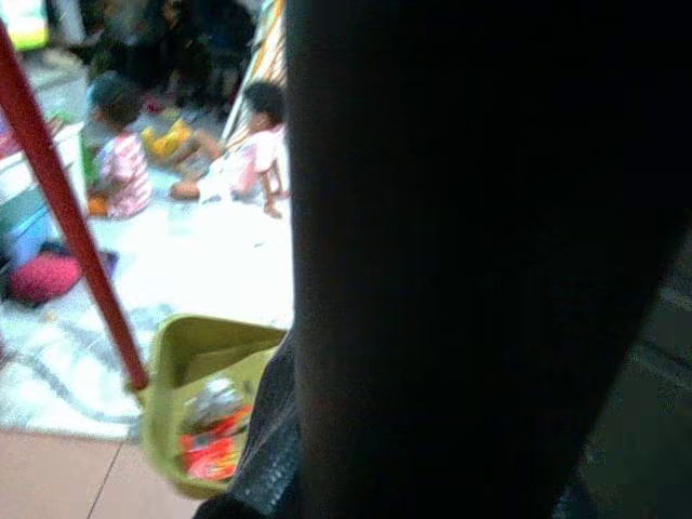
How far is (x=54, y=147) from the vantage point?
34.4 centimetres

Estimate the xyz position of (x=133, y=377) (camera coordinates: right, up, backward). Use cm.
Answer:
(-25.5, -14.7, -52.5)

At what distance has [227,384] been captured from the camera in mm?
657

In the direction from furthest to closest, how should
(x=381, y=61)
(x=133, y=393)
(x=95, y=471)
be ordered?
(x=95, y=471)
(x=133, y=393)
(x=381, y=61)

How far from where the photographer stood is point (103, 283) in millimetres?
440

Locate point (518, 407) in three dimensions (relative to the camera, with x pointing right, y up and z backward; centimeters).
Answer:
(2.4, -2.1, -6.1)

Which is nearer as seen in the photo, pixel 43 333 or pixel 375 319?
pixel 375 319

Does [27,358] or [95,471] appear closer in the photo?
[95,471]

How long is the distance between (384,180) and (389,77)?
0.041 feet

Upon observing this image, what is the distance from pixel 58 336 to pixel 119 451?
0.376m

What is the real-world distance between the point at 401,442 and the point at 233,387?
2.130ft

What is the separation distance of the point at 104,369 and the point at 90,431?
0.166 m

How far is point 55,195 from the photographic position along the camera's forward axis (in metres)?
0.360

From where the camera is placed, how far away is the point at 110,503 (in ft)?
2.638

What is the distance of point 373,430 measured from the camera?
0.066 m

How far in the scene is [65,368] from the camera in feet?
3.318

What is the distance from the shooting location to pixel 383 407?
2.54 inches

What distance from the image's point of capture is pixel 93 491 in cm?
81.5

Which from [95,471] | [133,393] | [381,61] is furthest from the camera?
[95,471]

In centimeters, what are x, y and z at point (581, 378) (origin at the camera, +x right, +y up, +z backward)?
(3.1, -1.7, -5.9)

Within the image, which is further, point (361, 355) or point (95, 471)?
point (95, 471)

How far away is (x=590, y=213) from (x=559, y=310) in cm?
1.3
